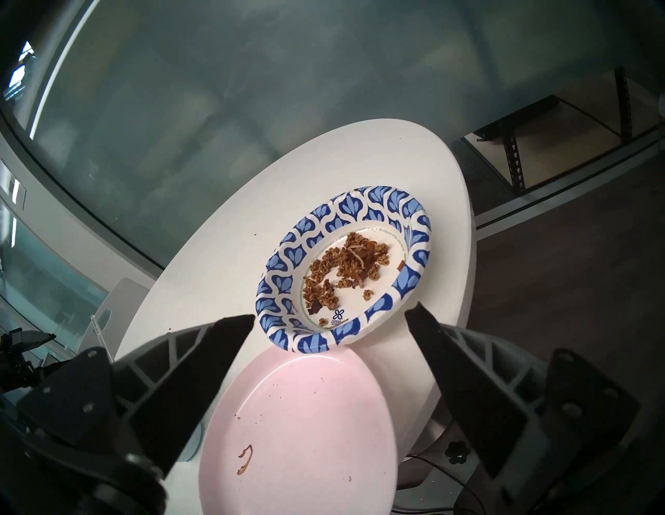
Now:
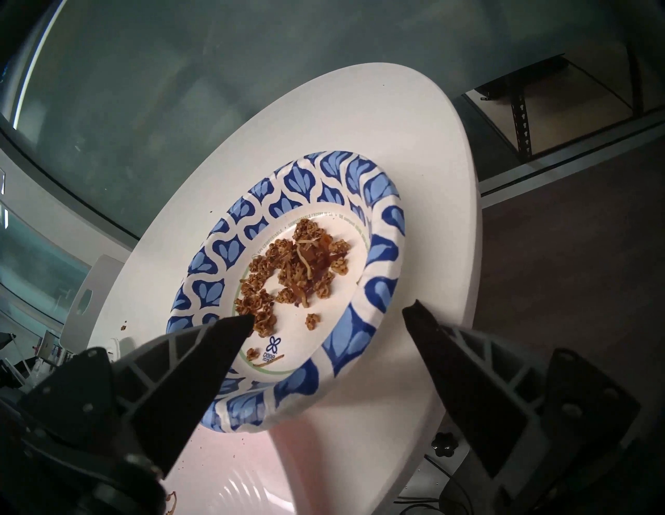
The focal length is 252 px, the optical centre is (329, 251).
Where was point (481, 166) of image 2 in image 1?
[478, 201]
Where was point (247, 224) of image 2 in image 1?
[309, 237]
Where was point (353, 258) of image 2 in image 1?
[392, 255]
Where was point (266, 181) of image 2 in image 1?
[325, 206]
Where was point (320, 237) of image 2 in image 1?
[366, 243]
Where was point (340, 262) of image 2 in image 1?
[384, 257]
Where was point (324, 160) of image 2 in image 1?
[371, 191]
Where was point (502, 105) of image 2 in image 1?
[496, 145]
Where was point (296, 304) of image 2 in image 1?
[353, 287]
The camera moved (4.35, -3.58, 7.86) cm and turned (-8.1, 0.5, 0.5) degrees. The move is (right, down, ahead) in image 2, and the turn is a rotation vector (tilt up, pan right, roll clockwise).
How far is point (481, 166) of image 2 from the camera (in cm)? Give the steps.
In image 1: (478, 201)
Lens distortion: too large to triangulate
Depth by eye ~ 100.3 cm
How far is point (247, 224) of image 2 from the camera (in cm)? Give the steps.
In image 1: (309, 237)
Lens distortion: small
Corrected for the turn = (309, 237) rotated by (8.1, -0.5, -0.5) degrees = (306, 201)
Disparity in x = 306 - 247 = 59 px
Pixels from centre = 306 - 329 = -23 px
Depth = (focal length * move right - pixels from centre * move ahead) / disparity = (252 * 4.35 - (-23) * 7.86) / 59 = (1096.2 - (-180.78)) / 59 = 1276.98 / 59 = 21.6 cm
